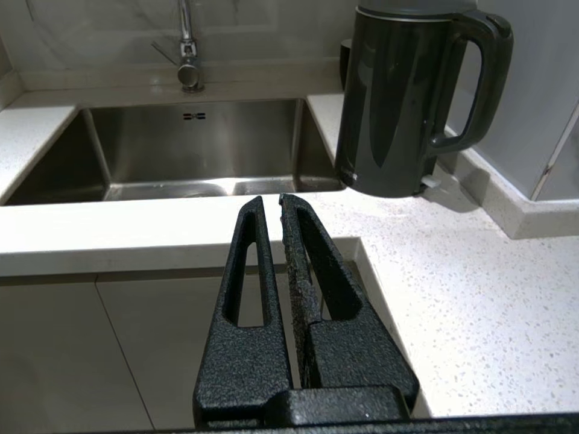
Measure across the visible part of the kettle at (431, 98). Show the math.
Physical size ≈ 16.8 cm
Endpoints: (345, 87), (497, 107)
Size in the image = √((497 - 345)² + (107 - 87)²) = 153 px
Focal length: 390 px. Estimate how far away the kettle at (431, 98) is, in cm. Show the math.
Distance = focal length × physical size / size in the image = 390 × 16.8 / 153 = 42.8 cm
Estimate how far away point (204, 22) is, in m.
0.803
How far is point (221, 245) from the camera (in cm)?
45.1
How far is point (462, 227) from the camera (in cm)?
45.2
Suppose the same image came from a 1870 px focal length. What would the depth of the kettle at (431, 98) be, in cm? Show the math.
Distance = focal length × physical size / size in the image = 1870 × 16.8 / 153 = 205.3 cm
